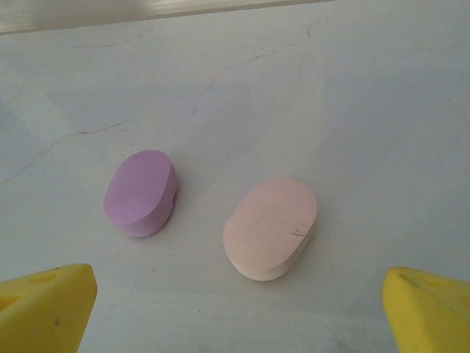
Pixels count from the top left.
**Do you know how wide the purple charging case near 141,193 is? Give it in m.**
0.05 metres

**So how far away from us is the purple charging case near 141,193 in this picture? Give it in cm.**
18 centimetres

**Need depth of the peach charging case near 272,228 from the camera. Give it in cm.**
15 centimetres

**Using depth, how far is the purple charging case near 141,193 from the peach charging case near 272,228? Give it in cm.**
9 centimetres

